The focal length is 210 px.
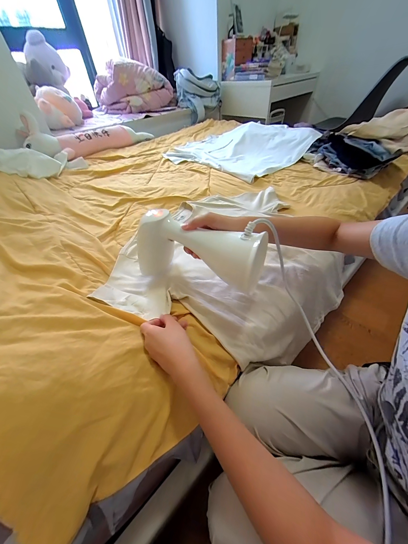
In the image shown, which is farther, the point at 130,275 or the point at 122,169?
the point at 122,169

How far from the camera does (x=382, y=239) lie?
310 mm

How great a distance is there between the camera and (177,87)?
1.577 meters

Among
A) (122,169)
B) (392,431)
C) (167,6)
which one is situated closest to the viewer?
(392,431)

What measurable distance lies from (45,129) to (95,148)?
9.28 inches

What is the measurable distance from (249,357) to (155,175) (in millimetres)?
880

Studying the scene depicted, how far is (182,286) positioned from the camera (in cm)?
45.5

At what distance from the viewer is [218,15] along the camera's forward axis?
56.13 inches

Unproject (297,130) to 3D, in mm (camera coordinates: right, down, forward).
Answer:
(457, -694, 1006)

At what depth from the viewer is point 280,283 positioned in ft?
1.587

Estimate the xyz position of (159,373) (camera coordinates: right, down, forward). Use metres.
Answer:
(-0.070, 0.161, 0.324)

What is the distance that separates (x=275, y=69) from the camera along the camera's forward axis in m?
1.530

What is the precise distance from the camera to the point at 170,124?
1534 millimetres

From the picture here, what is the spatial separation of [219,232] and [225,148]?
3.368 feet

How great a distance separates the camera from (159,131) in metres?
1.481

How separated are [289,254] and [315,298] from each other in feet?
0.460

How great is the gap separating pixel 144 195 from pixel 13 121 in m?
0.863

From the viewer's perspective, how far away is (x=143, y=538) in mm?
347

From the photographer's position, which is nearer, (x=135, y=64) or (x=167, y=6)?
(x=135, y=64)

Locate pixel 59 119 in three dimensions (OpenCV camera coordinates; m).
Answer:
(-0.879, -0.927, 1.251)

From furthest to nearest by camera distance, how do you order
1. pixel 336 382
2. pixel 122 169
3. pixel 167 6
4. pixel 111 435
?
pixel 167 6 → pixel 122 169 → pixel 336 382 → pixel 111 435

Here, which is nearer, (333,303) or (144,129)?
(333,303)

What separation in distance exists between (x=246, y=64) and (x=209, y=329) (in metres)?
1.933
